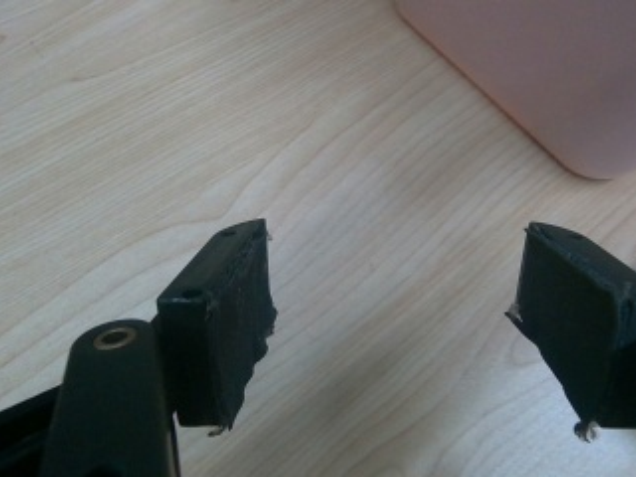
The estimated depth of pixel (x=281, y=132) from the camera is 20cm.
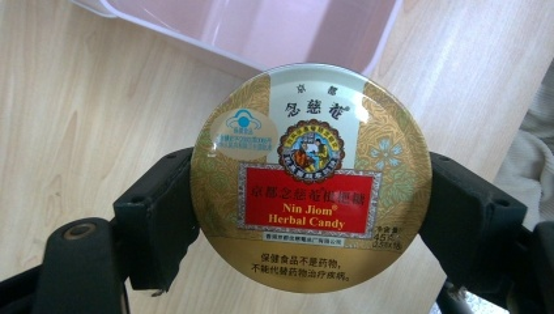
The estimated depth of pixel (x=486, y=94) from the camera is 24cm.
